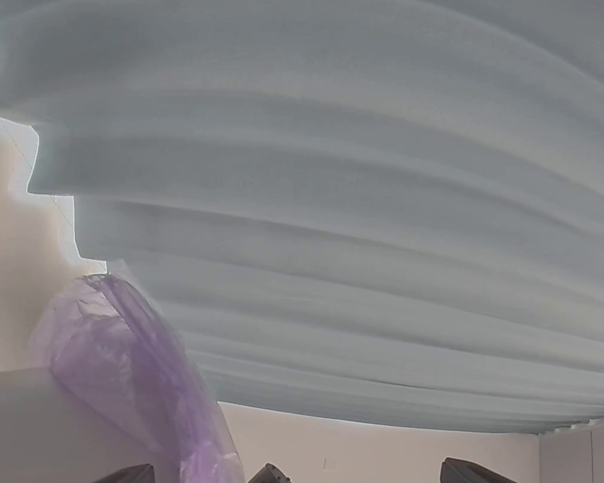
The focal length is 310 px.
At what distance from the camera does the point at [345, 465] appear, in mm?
1723

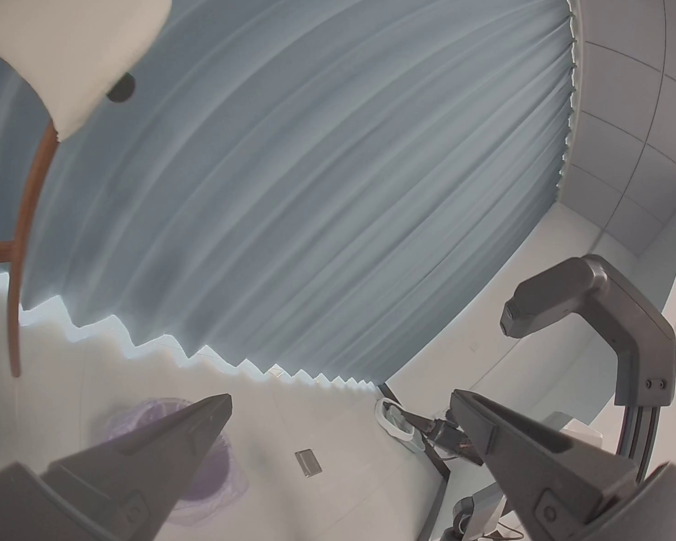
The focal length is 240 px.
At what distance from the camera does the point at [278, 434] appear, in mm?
836

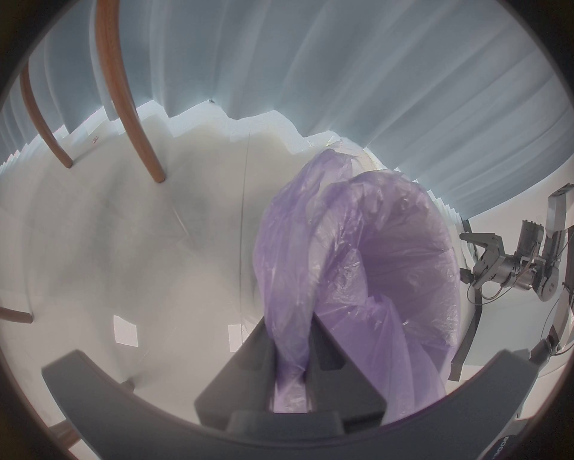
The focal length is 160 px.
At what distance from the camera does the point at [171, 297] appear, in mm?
216

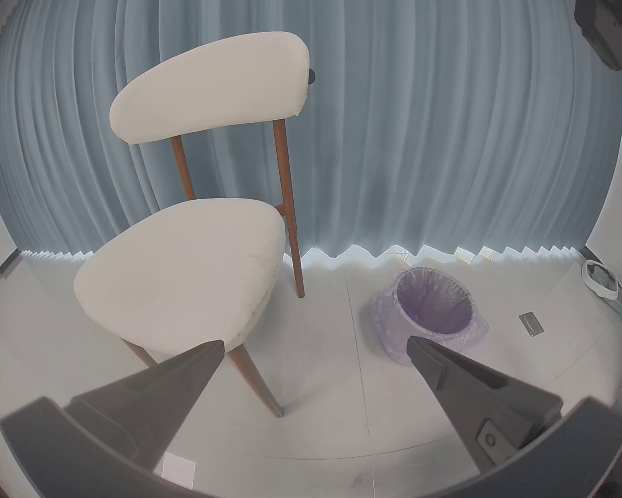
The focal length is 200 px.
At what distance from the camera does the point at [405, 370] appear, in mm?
517

